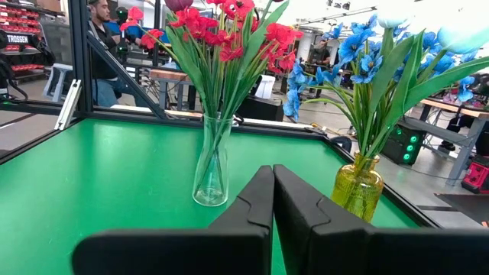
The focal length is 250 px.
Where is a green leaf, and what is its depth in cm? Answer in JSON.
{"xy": [391, 63], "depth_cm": 28.0}
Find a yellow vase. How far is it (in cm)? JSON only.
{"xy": [359, 183], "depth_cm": 35.6}
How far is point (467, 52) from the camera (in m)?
0.211
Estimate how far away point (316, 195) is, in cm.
7.4
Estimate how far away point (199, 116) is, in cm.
80.7
